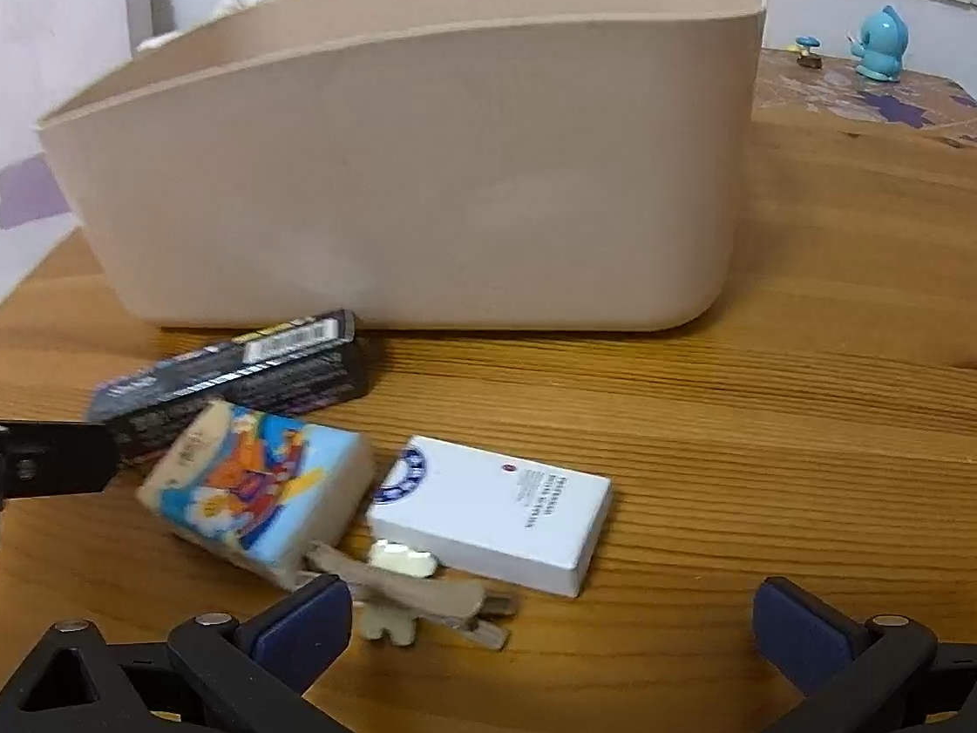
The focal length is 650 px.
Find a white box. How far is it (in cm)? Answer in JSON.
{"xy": [524, 522], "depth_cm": 16.8}
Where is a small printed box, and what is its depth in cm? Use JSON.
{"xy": [253, 487], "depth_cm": 17.2}
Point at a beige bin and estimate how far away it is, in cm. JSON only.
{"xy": [514, 140], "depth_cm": 17.0}
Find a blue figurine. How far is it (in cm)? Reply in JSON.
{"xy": [882, 43], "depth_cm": 44.4}
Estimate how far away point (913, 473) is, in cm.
18.8
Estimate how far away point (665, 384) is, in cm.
22.0
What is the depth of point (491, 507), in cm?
17.2
